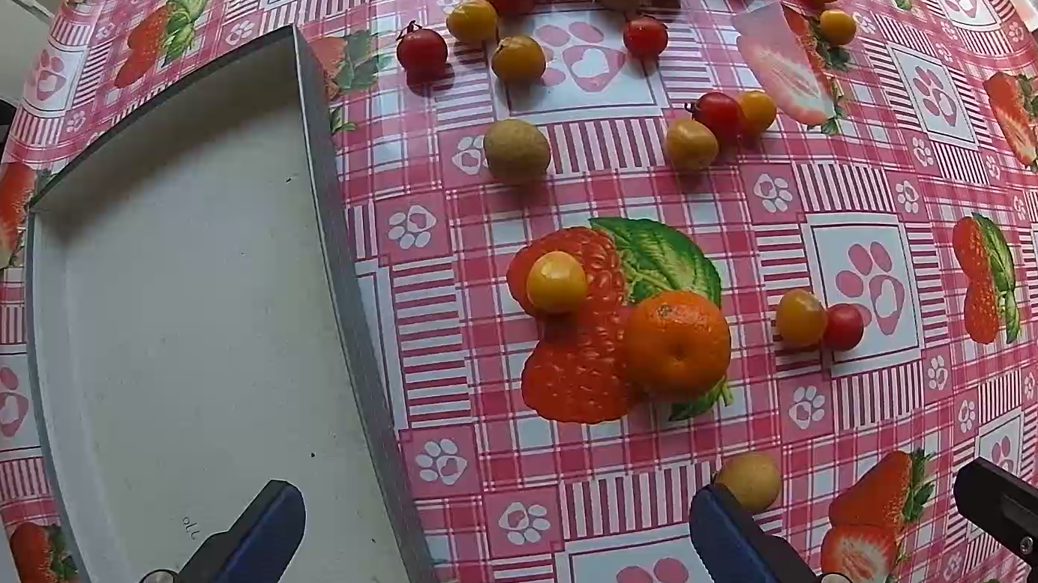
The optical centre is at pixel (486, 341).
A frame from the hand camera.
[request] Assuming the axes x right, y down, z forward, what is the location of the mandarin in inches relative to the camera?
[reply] 2.4, -0.1, 5.6
